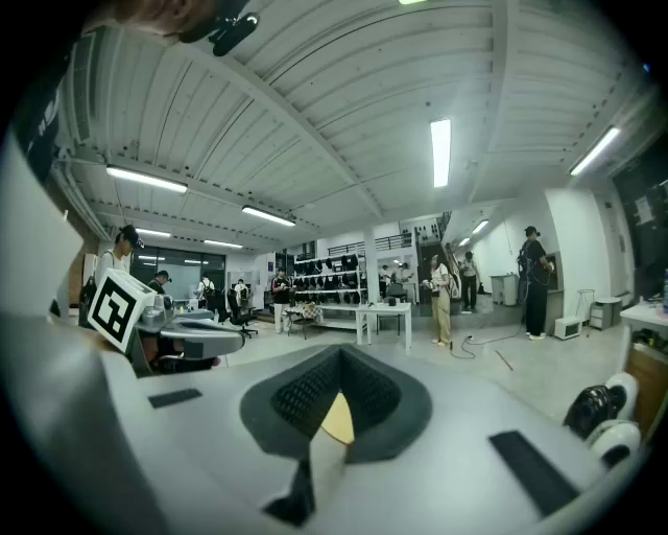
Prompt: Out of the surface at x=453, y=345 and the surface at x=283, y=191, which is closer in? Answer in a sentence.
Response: Between the surface at x=453, y=345 and the surface at x=283, y=191, the one more in the foreground is the surface at x=453, y=345.

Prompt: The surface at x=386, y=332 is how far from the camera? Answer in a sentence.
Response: In this image, the depth of the surface at x=386, y=332 is roughly 3.33 m.

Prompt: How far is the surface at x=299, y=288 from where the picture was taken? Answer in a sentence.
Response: The estimated depth of the surface at x=299, y=288 from the camera is 4.26 m.

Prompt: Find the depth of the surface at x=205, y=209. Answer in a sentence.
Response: From where the picture was taken, the surface at x=205, y=209 is about 2.82 m away.

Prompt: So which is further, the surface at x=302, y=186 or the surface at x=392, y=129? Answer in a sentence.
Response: Of the surface at x=302, y=186 and the surface at x=392, y=129, the more remote from the camera is the surface at x=302, y=186.

